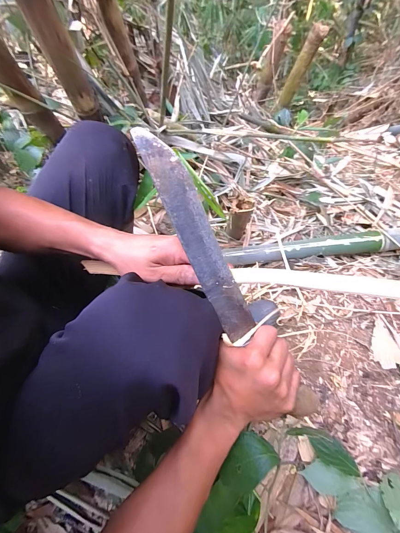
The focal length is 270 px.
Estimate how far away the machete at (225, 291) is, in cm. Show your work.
Opposite edges: (134, 127), (306, 414)
Actual size ≈ 35.3 cm
Size in pixels = sqrt((306 - 134)^2 + (414 - 127)^2) = 335 px
Distance from the camera = focal length * actual size / size in pixels = 270 * 35.3 / 335 = 28.5 cm
